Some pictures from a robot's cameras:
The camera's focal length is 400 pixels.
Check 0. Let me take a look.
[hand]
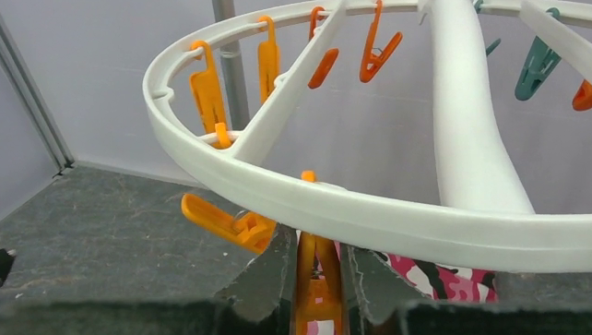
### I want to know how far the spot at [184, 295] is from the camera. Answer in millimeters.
Around 629 mm.

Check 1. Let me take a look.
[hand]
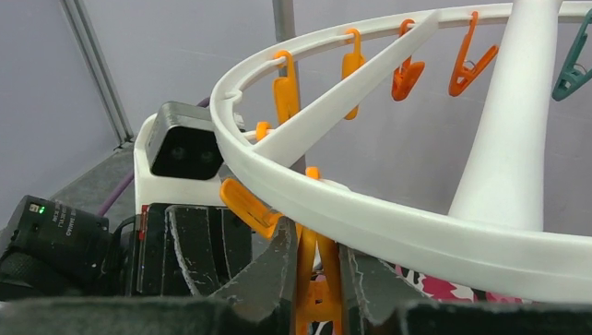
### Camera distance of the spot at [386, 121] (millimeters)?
Around 679 mm.

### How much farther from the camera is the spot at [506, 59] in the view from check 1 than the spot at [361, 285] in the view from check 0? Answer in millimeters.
96 mm.

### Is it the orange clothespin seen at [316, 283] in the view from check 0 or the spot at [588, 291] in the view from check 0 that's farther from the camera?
The spot at [588, 291] in the view from check 0.

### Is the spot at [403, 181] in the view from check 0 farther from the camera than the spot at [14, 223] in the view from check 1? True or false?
True.

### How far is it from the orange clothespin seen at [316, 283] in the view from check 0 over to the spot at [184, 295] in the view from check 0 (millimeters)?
Around 568 mm.

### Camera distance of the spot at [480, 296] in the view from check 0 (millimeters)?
Around 543 mm.

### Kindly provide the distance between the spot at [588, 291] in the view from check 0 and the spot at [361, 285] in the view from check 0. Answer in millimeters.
Around 672 mm.

